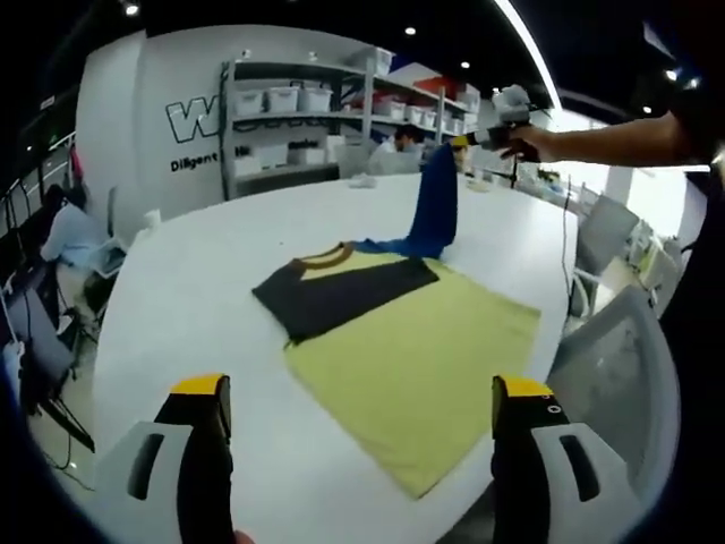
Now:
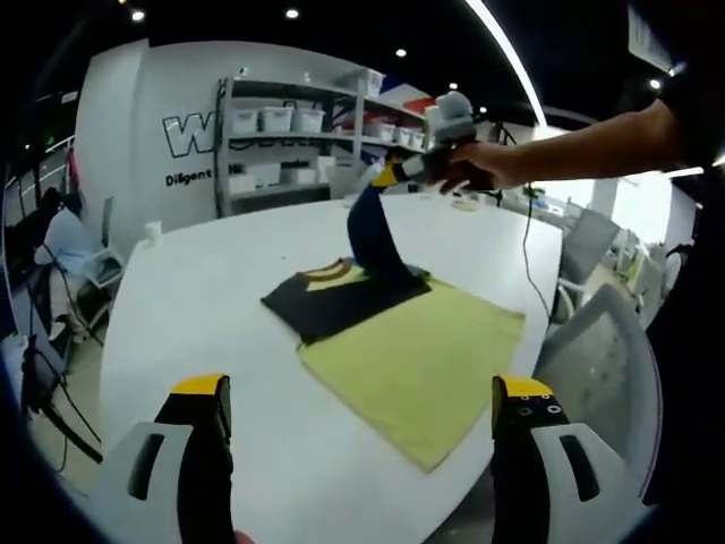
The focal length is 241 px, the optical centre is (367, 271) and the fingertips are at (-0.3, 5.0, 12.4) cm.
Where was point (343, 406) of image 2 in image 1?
[329, 416]
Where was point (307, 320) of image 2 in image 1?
[298, 314]
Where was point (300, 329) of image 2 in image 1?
[289, 325]
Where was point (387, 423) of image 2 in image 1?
[375, 439]
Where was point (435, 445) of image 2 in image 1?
[425, 470]
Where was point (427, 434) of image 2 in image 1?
[418, 455]
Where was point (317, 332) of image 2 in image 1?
[308, 329]
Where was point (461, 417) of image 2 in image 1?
[460, 435]
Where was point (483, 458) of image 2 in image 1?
[478, 484]
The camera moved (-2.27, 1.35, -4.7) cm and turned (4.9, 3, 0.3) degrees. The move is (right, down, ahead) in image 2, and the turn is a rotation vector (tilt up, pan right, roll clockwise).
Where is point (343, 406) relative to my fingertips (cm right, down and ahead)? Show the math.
Same point in image 1: (329, 416)
Lens distortion: too large to triangulate
Depth ≈ 24.8 cm
Right of the camera ≈ -2.7 cm
Down from the camera ≈ 15.7 cm
Offset = (right, down, depth) - fingertips = (-2.7, 15.7, 24.8) - (-0.3, 5.0, 12.4) = (-2.4, 10.7, 12.4) cm
Would the fingertips close on that exact spot? no
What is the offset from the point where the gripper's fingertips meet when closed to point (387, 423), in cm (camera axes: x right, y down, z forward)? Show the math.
Same point in image 1: (375, 439)
Lens distortion: too large to triangulate
Depth ≈ 23.0 cm
Right of the camera ≈ 2.3 cm
Down from the camera ≈ 17.0 cm
Offset = (right, down, depth) - fingertips = (2.3, 17.0, 23.0) - (-0.3, 5.0, 12.4) = (2.6, 12.0, 10.6) cm
Would the fingertips close on that exact spot? no
